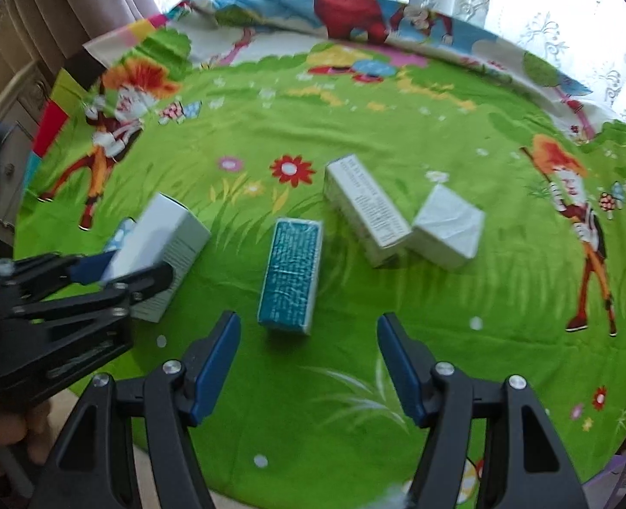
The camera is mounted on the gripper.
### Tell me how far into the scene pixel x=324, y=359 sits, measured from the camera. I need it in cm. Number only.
16

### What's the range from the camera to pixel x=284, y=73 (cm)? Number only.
28

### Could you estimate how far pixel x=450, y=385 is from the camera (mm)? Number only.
67

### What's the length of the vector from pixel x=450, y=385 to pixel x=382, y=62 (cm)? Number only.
37

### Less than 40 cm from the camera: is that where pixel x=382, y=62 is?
yes

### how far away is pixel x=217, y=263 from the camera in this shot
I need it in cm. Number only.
19

